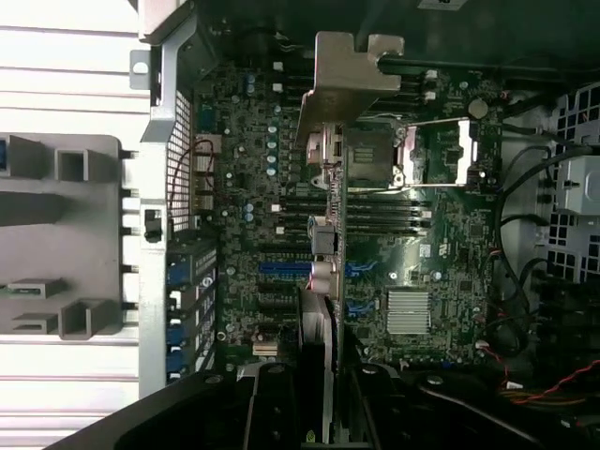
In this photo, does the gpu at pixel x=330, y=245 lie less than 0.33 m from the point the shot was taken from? Yes.
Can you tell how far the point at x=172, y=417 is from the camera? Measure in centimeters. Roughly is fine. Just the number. 8
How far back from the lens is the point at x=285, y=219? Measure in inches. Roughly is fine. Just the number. 14
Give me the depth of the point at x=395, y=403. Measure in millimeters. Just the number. 86
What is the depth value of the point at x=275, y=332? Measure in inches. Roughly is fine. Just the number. 15
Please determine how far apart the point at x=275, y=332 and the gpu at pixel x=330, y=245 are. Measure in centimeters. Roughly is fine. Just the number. 26
